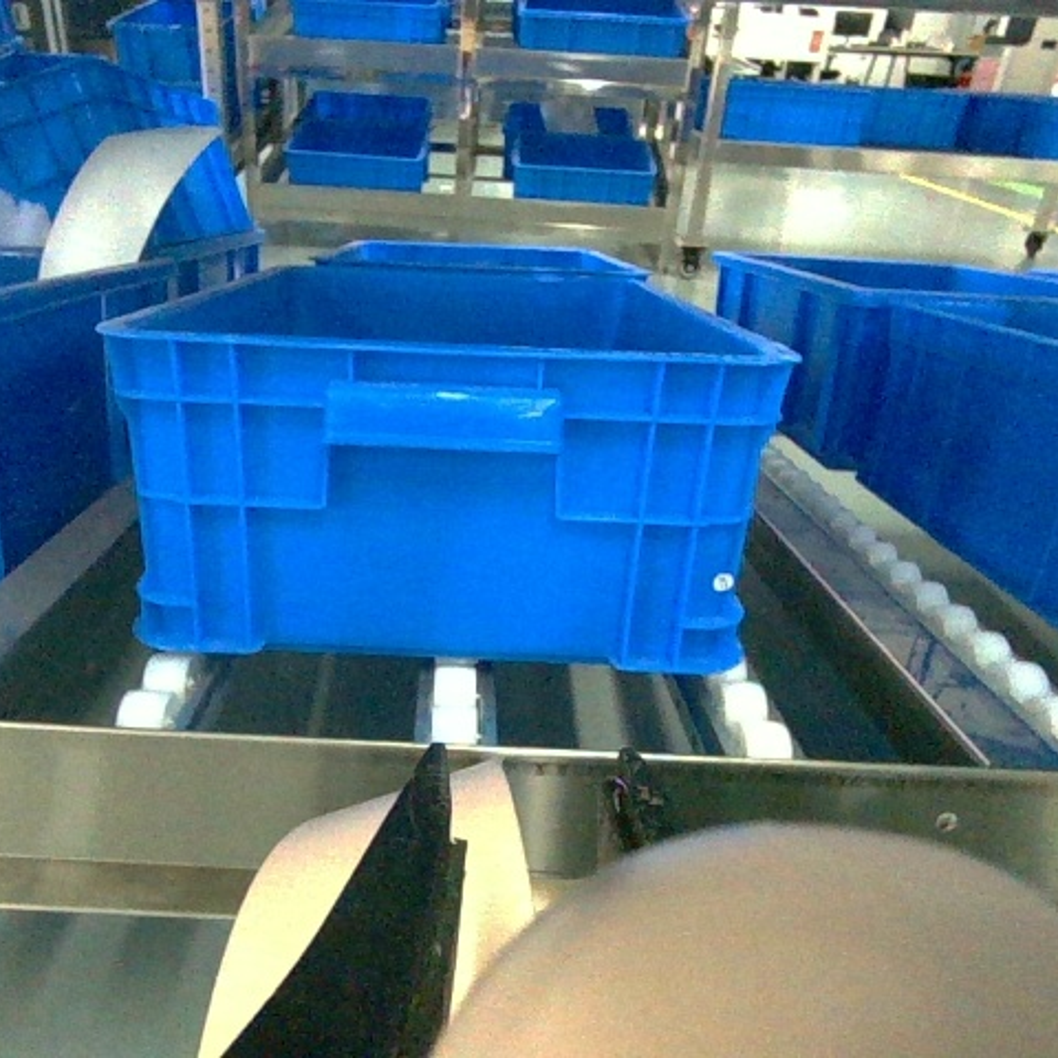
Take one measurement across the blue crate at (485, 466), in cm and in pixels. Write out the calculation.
Actual size ≈ 29.1 cm
Edges: (132, 451), (755, 479)
Size in the image = √((755 - 132)² + (479 - 451)²) = 624 px
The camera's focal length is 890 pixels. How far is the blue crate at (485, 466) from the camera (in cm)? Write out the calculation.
Distance from the camera = focal length × actual size / size in the image = 890 × 29.1 / 624 = 41.5 cm
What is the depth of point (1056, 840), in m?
0.377
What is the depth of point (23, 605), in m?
0.451
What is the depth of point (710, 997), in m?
0.061
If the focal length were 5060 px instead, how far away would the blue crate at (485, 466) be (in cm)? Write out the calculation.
Distance from the camera = focal length × actual size / size in the image = 5060 × 29.1 / 624 = 236.0 cm
